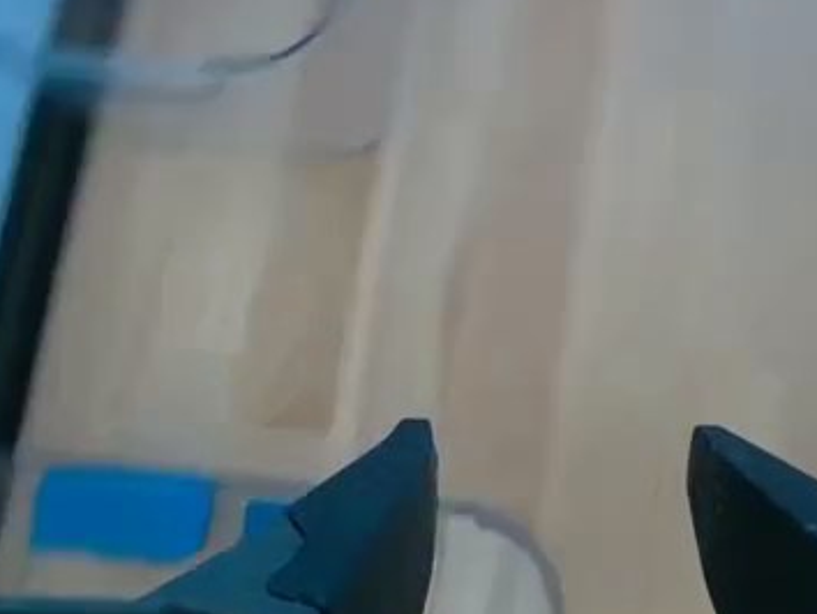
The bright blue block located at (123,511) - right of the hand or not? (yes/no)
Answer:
no
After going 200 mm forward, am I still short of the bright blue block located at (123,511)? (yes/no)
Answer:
no
